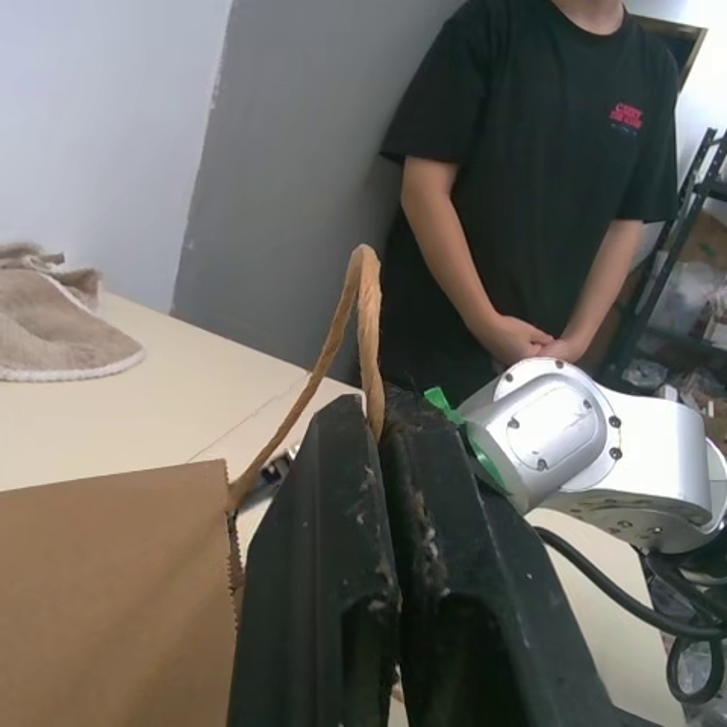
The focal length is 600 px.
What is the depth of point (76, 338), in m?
0.66
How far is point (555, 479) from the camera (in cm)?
24.5
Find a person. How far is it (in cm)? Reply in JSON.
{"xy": [523, 197], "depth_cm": 90.8}
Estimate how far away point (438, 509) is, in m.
0.06
